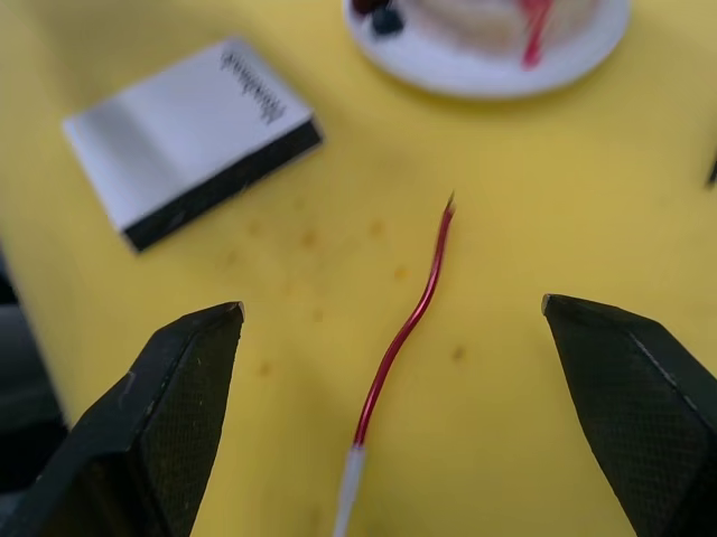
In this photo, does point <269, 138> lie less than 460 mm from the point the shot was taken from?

Yes.

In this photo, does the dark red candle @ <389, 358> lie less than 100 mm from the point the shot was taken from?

No.

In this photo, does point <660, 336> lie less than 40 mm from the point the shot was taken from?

No.

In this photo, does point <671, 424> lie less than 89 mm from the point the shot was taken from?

Yes.

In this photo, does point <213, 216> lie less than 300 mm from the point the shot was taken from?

Yes.

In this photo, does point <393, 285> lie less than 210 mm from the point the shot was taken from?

Yes.

